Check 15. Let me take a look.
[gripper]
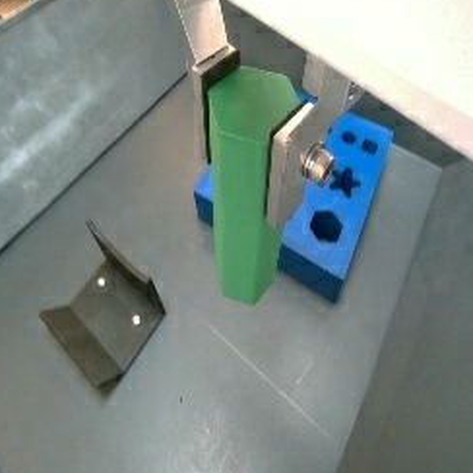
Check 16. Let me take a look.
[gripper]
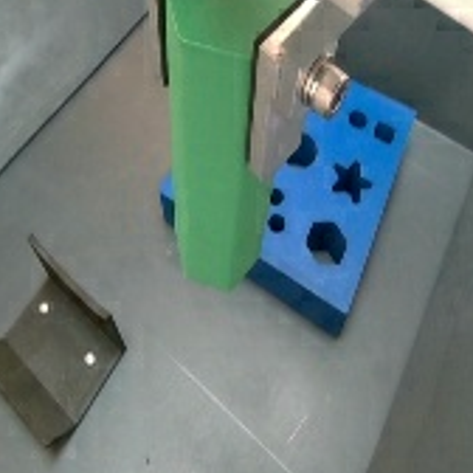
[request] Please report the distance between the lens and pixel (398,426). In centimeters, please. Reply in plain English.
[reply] 44.2 cm or so.
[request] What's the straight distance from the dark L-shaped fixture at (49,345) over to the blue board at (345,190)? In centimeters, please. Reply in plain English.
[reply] ~37.2 cm
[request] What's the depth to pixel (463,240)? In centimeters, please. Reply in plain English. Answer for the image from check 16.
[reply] Close to 52.0 cm.
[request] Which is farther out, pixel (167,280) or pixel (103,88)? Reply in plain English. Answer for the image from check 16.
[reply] My answer is pixel (103,88).
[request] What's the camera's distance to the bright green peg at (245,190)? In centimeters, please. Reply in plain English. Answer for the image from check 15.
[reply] About 12.8 cm from the camera.
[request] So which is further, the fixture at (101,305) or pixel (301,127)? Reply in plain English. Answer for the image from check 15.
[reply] Farther: the fixture at (101,305)
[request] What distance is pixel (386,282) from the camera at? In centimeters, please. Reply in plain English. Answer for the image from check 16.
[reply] Close to 51.8 cm.
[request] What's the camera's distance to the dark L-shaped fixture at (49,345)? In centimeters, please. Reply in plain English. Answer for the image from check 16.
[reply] I'd estimate 48.0 cm.
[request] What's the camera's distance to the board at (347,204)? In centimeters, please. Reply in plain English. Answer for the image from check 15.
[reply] The board at (347,204) sits about 41.8 cm away.
